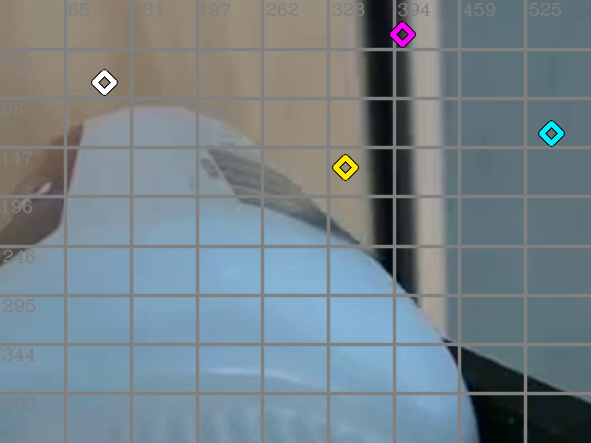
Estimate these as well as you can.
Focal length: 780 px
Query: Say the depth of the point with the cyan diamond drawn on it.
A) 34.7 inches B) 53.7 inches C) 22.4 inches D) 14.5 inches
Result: B
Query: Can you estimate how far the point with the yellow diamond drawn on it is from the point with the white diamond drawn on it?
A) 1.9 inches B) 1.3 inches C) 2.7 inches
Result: C
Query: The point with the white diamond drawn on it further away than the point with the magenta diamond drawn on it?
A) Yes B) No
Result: B
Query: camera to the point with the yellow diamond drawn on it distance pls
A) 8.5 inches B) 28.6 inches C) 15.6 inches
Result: A
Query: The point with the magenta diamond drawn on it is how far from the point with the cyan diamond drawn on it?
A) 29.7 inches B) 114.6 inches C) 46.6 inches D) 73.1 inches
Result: C
